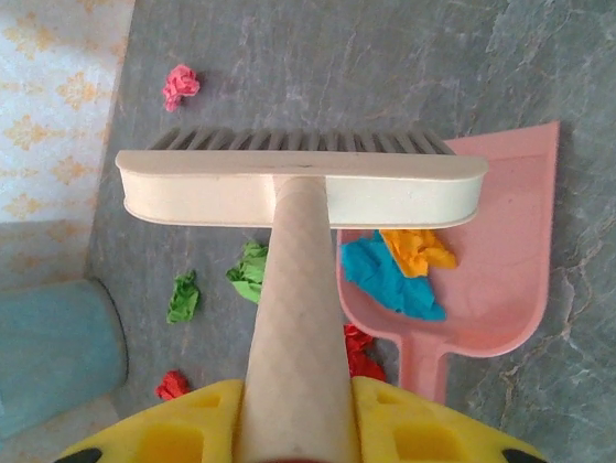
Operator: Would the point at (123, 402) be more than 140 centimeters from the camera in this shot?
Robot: No.
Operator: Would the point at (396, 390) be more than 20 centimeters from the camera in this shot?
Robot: No.
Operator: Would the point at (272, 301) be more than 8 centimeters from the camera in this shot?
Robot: Yes.
